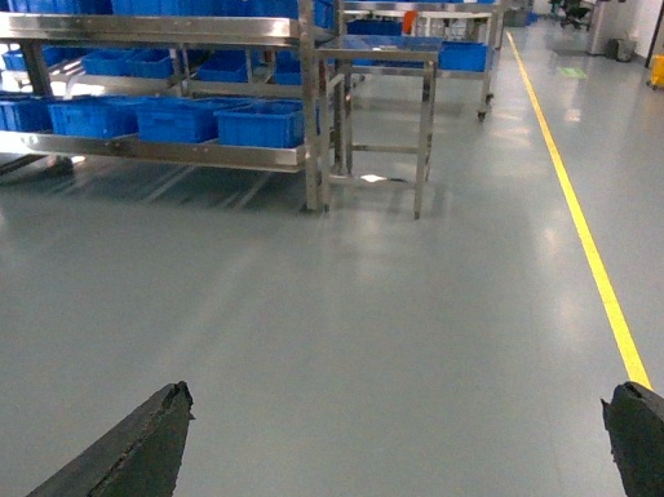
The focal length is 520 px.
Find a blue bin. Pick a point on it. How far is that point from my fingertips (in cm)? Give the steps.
Where the fingertips would meet: at (394, 397), depth ≈ 10.1 cm
Blue bin: at (264, 124), depth ≈ 231.9 cm
Ahead = object depth − fingertip depth = 231.9 − 10.1 = 221.8 cm
Right of the fingertips ≈ -38.3 cm
Down from the fingertips ≈ -72.1 cm
Total distance = √(ahead² + right² + down²) = √(221.8² + (-38.3)² + (-72.1)²) = 236.3 cm
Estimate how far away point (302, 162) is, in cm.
243.8
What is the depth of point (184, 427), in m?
0.099
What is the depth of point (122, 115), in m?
2.597
